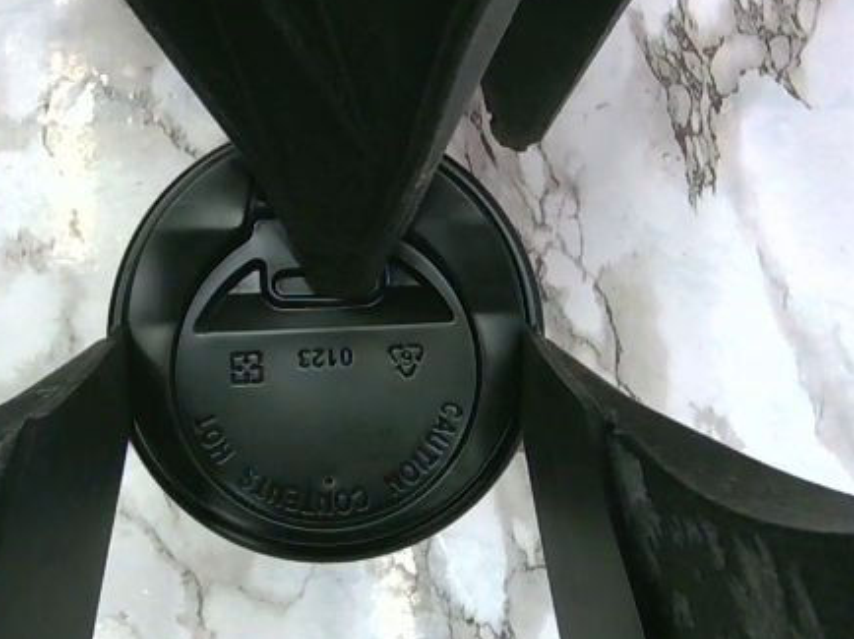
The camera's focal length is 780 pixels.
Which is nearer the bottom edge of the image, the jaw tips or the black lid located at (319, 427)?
The black lid located at (319, 427) is nearer the bottom of the image than the jaw tips.
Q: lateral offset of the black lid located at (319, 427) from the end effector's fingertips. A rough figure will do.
1mm left or so.
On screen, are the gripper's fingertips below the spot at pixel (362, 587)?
No.
